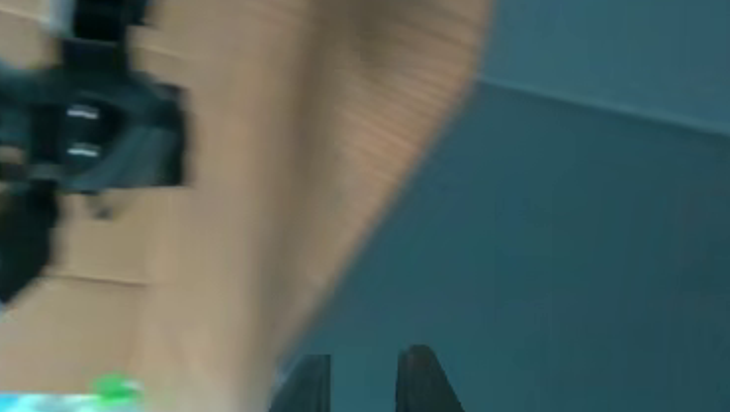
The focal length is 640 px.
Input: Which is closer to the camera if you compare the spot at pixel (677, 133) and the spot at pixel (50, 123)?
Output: the spot at pixel (677, 133)
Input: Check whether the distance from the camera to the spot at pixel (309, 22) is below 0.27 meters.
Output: nope
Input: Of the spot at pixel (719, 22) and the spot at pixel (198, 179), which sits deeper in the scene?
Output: the spot at pixel (198, 179)
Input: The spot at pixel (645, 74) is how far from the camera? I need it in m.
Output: ~0.243 meters
